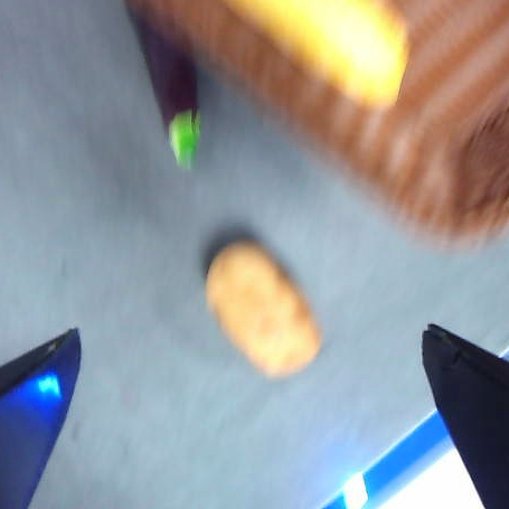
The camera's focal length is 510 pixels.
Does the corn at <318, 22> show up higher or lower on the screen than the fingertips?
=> Higher
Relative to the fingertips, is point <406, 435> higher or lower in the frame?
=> Lower
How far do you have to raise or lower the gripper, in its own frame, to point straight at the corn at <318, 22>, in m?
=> Up 0.083 metres
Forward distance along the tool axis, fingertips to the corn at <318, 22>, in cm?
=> 12.7 centimetres
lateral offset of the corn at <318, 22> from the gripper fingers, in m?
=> Right 0.028 metres
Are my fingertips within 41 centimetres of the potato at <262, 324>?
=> Yes
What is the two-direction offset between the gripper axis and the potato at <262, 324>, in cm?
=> Right 0.6 centimetres, then down 9.0 centimetres
